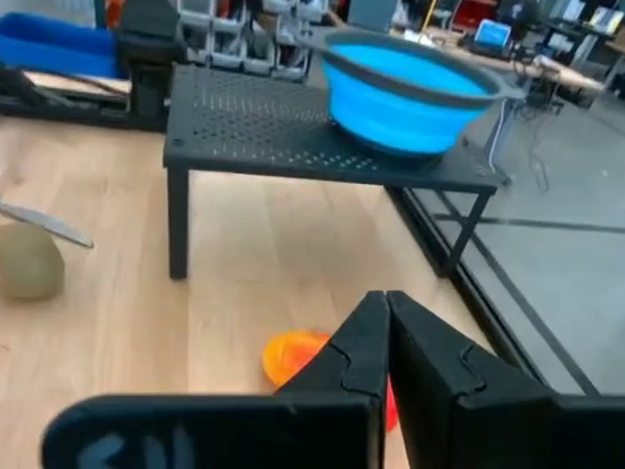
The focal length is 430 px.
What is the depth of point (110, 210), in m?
0.462
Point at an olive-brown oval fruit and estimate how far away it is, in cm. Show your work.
Pixel: (22, 259)
Edge pixels: (22, 223), (22, 298)
Apparent span = 298 - 223 = 75 px
True span ~ 6.1 cm
Depth = focal length * true span / apparent span = 430 * 6.1 / 75 = 35.0 cm
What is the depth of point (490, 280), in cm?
201.9
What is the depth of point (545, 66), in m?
2.526
